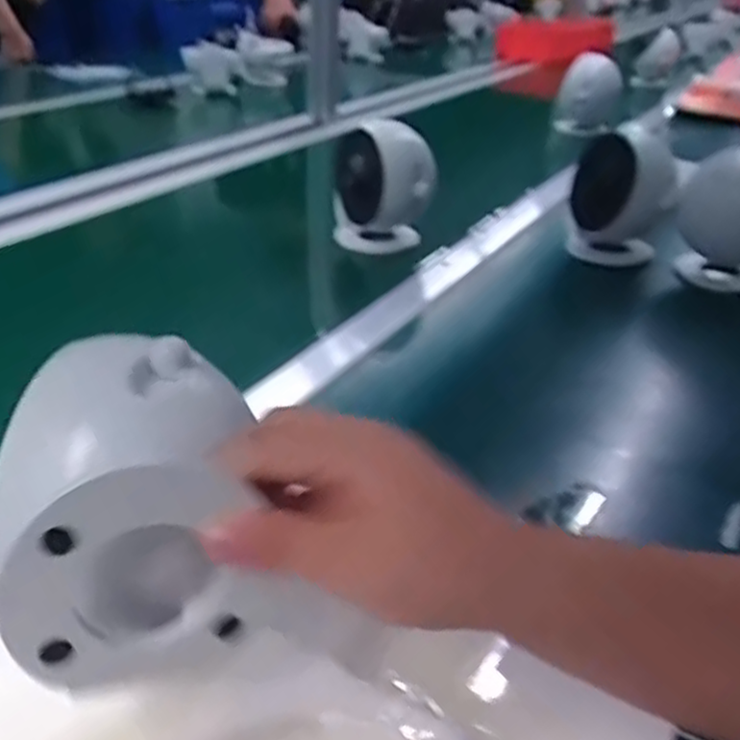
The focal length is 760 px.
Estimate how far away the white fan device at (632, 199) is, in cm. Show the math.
Opposite edges: (652, 132), (590, 263)
Real size ≈ 15.8 cm
Size in the image = √((652 − 590)² + (263 − 132)²) = 145 px
Depth = focal length × real size ÷ size in the image = 760 × 15.8 ÷ 145 = 82.8 cm
